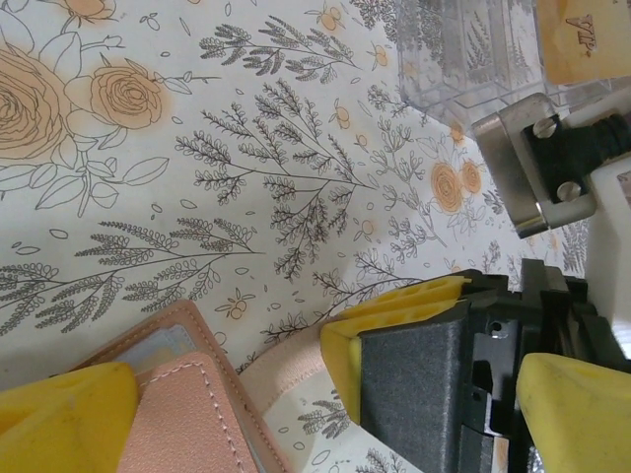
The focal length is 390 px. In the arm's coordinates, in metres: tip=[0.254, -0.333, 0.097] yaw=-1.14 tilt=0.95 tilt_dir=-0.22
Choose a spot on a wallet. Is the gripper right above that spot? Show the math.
Wallet: pixel (198, 423)
Spot straight below the gripper: (204, 363)
Offset right in the image ≈ -0.018 m
Offset up in the image ≈ -0.013 m
Image right, in the arm's axes = (cos(yaw), sin(yaw)) = (cos(-1.14), sin(-1.14)) = (0.418, -0.909)
Image up, in the arm's axes = (-sin(yaw), cos(yaw)) = (0.909, 0.418)
Move = offset right × image right + offset up × image up = -0.018 × (0.418, -0.909) + (-0.013) × (0.909, 0.418) = (-0.019, 0.011) m
New position = tip + move = (0.254, -0.333) + (-0.019, 0.011) = (0.235, -0.322) m
Length of the move = √((-0.019)² + 0.011²) = 0.022 m
Lined up (within 0.02 m)? 0.022 ≥ 0.02, so no
